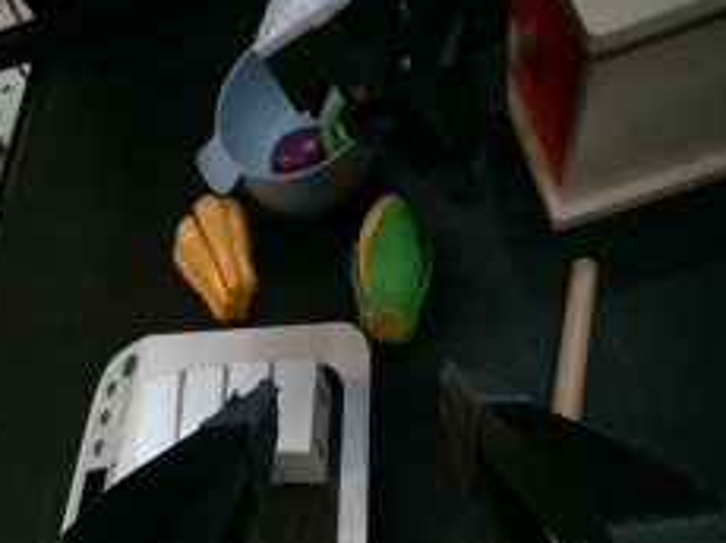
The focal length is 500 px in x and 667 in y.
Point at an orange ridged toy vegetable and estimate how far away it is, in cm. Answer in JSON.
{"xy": [216, 260], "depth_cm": 28.1}
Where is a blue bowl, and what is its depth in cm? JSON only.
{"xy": [273, 121], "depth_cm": 32.9}
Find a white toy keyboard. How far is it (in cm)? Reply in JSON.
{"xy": [301, 424], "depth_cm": 20.5}
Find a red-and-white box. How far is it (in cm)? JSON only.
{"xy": [645, 64], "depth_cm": 20.3}
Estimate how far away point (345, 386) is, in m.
0.243
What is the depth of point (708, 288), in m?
0.240
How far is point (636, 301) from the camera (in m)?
0.244
